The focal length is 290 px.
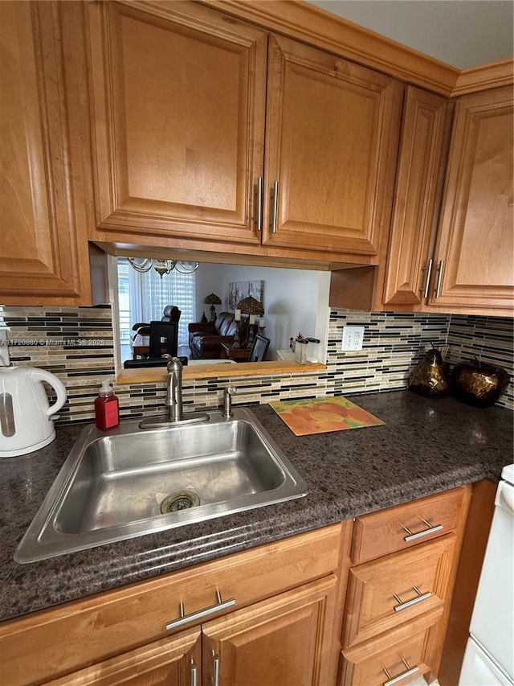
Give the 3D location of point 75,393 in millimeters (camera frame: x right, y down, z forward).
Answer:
(-635, 177, 1007)

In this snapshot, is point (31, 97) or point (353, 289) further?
point (353, 289)

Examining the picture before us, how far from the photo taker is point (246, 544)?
0.60 m

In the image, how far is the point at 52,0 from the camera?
0.62 meters

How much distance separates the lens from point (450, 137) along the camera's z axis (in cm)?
101

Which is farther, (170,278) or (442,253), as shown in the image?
(170,278)

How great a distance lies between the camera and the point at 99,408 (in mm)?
963

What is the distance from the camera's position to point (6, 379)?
781mm

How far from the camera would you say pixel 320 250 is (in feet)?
3.04

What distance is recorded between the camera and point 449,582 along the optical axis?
37.4 inches

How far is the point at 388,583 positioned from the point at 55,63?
1557 millimetres

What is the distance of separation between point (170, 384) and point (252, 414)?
339mm

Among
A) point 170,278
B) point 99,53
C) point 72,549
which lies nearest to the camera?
point 72,549

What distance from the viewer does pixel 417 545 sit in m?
0.85

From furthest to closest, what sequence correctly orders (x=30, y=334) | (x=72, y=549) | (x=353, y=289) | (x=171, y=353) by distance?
1. (x=171, y=353)
2. (x=353, y=289)
3. (x=30, y=334)
4. (x=72, y=549)

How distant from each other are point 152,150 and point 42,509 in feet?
2.87

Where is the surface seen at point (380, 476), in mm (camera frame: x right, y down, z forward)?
(339, 366, 792)

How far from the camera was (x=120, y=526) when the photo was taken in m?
0.60

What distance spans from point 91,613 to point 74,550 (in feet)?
0.36

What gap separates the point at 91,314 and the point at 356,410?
108cm

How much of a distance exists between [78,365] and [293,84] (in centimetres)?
109

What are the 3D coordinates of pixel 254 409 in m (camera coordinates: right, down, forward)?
(-0.01, 0.28, 1.20)
